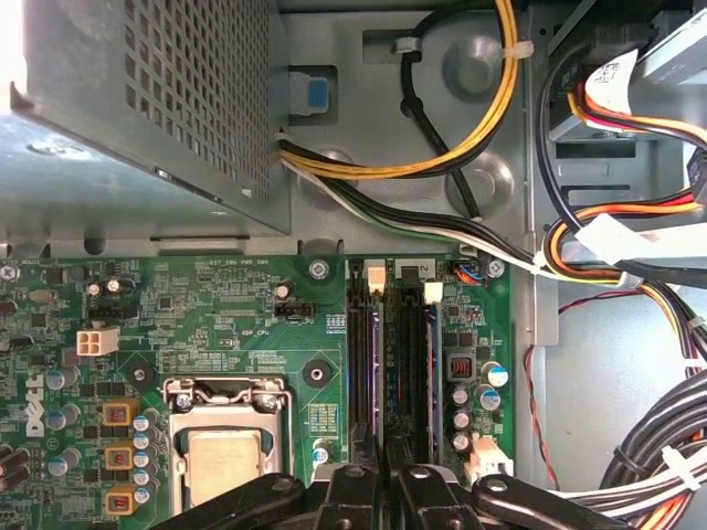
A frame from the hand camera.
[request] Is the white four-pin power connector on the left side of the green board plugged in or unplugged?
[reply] Unplugged
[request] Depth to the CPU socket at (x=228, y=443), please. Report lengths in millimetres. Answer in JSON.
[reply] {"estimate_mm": 177}
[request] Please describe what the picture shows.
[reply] The picture shows the inside of an open desktop computer, with a green Dell motherboard, a processor, memory modules, a perforated metal power supply housing and bundles of coloured cables, while a black gripper is visible at the bottom edge.
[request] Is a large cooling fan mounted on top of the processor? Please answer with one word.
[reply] No
